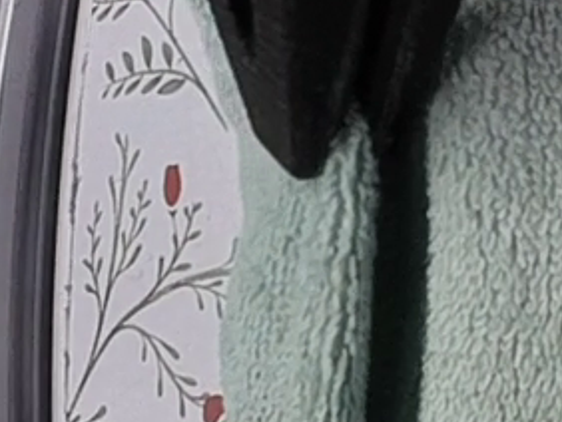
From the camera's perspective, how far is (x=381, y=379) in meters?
0.082

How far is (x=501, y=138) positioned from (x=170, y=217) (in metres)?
0.074

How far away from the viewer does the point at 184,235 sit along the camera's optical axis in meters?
0.131

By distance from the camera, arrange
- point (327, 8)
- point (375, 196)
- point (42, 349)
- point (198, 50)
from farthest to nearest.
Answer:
point (42, 349) > point (198, 50) > point (375, 196) > point (327, 8)

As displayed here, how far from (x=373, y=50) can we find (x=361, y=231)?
0.069 feet

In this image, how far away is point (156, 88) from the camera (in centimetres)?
14.3

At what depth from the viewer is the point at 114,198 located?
0.147 m

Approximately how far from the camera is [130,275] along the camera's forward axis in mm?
140

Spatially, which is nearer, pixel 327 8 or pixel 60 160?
pixel 327 8

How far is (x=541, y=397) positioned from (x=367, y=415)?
0.074 ft

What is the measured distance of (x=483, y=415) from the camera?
74 millimetres

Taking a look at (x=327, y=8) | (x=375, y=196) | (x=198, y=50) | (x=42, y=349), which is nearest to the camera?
(x=327, y=8)

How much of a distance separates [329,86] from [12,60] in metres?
0.158

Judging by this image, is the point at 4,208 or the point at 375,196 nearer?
the point at 375,196

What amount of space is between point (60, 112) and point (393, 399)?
5.22 inches

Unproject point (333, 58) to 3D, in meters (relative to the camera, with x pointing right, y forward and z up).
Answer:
(0.005, 0.066, 0.015)

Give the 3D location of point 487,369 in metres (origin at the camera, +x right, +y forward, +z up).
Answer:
(0.024, 0.074, -0.018)

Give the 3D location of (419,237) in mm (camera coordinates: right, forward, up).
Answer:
(17, 82, -3)

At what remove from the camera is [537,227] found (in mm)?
75

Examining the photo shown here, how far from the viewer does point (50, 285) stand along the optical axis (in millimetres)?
178

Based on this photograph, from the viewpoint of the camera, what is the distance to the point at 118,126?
5.91 inches

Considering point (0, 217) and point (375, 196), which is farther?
point (0, 217)
